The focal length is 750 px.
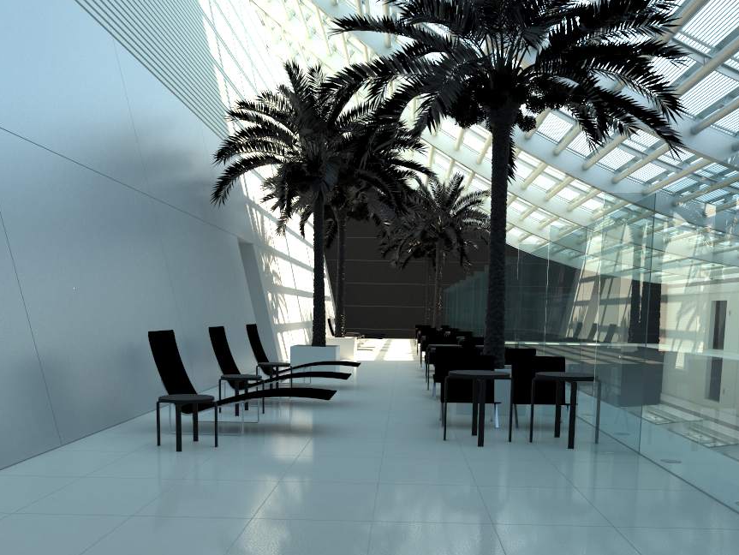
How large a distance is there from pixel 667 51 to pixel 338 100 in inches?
341

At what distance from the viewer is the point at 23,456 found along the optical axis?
22.2 ft

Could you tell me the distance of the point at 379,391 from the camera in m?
13.3

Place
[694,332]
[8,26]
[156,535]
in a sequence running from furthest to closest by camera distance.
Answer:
[8,26] → [694,332] → [156,535]

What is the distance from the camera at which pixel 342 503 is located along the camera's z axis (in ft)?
17.6

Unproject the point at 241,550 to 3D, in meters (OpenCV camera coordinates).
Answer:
(-0.76, 1.60, 4.23)

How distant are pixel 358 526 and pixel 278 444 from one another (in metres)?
3.18

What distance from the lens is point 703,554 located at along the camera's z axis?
4.22 meters

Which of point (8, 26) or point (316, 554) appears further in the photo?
point (8, 26)

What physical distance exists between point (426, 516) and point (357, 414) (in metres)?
5.30

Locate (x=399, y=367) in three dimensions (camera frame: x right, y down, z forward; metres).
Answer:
(0.77, 2.33, 19.24)

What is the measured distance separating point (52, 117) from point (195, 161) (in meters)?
6.95

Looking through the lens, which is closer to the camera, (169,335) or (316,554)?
(316,554)

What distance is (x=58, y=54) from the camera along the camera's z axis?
10317mm

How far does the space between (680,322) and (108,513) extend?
503 cm

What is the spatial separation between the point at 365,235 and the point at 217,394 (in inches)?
1167

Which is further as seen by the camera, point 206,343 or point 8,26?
point 206,343

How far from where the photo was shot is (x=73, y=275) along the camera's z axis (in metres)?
8.92

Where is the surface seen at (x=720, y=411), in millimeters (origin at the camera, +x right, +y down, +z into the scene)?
(2736, 1027, 5643)

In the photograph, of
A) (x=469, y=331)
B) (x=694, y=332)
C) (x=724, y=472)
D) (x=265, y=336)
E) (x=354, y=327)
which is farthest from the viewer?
(x=354, y=327)

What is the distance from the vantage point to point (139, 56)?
14.1 m

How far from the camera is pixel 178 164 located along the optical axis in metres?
15.0

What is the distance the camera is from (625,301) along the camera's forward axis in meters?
7.59
